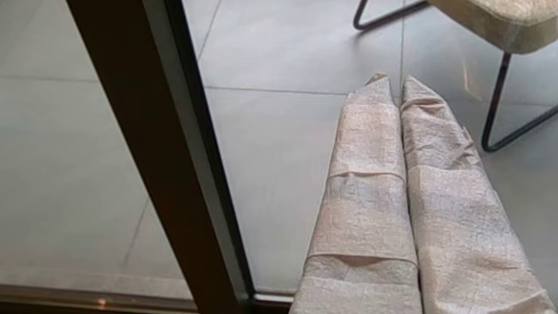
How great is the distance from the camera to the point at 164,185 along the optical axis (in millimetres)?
896

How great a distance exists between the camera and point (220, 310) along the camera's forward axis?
3.933 ft

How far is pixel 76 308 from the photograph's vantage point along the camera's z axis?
4.294 ft

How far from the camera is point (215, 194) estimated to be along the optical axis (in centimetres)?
95.1

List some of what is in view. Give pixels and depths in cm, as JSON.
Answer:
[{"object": "dark frame post", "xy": [132, 70], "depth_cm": 72.5}]

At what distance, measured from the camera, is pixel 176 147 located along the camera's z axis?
32.53 inches

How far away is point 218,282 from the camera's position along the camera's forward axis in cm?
111.5

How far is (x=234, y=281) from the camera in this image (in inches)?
44.34

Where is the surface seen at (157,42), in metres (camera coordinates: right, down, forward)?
(-0.128, -0.124, 0.692)

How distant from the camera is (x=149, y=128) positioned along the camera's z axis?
801mm

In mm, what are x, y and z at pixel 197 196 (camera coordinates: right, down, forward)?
(-111, 57, 910)
